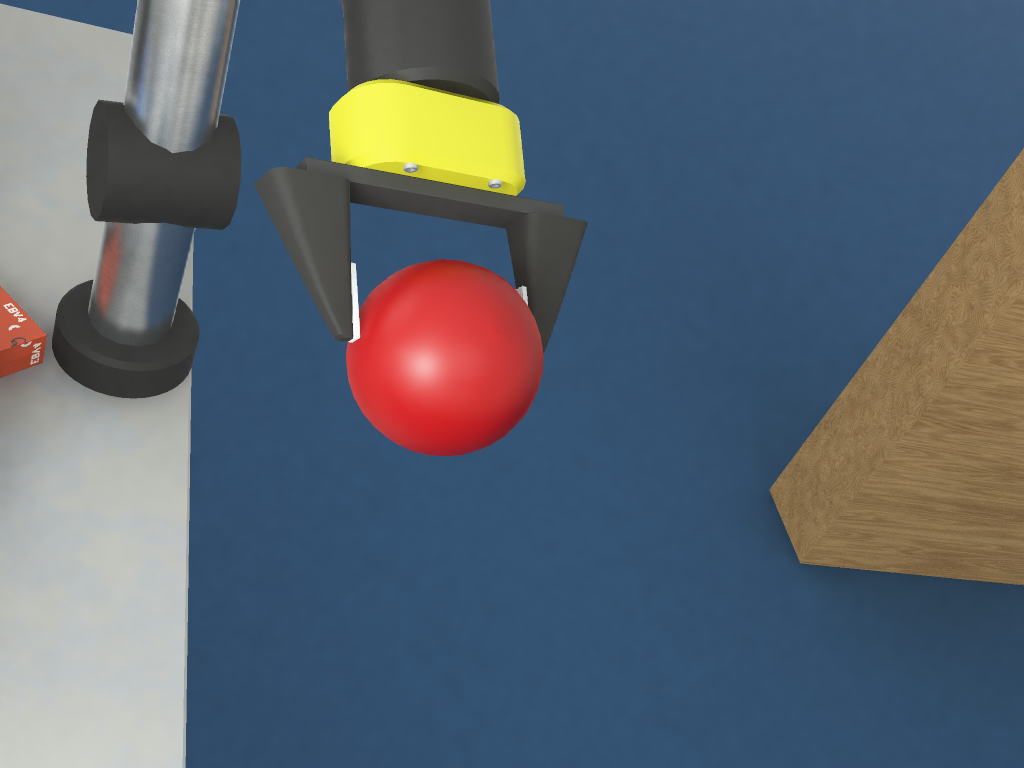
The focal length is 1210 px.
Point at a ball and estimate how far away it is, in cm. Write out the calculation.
Position in the image: (445, 358)
Edges: (411, 450), (478, 266)
Apparent size = √((478 − 411)² + (450 − 266)²) = 196 px
True size ≈ 6.4 cm
Distance from the camera = focal length × true size ÷ apparent size = 1210 × 6.4 ÷ 196 = 39.5 cm
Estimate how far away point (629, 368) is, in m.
2.374
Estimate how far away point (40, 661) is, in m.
0.684
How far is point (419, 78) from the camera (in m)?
0.410
